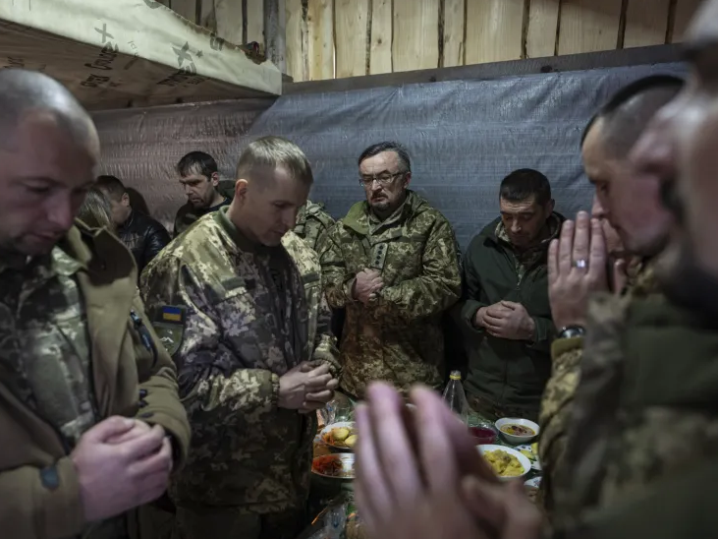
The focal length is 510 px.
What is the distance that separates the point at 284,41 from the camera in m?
4.59

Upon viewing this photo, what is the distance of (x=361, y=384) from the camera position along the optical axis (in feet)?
11.1

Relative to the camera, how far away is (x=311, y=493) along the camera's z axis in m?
2.21

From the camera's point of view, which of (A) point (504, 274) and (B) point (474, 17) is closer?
(A) point (504, 274)

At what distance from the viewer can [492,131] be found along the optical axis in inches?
140

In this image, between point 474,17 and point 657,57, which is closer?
point 657,57

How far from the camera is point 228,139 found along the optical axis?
14.8 ft

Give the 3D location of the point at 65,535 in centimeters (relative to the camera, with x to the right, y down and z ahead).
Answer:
(-62, 56, 106)

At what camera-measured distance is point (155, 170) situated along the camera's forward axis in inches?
195

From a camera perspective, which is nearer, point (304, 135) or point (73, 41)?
point (73, 41)

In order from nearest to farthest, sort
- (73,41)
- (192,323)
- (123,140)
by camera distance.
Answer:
1. (192,323)
2. (73,41)
3. (123,140)

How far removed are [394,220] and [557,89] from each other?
134 centimetres

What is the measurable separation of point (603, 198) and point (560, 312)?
1.02 ft

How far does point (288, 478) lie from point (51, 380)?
1.07m

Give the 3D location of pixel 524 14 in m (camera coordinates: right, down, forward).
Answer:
(1.23, -1.90, 3.86)

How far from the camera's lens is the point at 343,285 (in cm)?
334

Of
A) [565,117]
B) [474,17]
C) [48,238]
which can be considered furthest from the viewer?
[474,17]

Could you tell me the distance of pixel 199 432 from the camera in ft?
6.09

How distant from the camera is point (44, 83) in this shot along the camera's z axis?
1.10m

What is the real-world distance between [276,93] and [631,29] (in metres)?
2.64

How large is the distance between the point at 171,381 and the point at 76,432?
1.23ft

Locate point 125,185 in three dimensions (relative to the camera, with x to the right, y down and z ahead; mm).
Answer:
(-2351, -845, 5106)

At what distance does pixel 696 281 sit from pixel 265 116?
4.18 meters
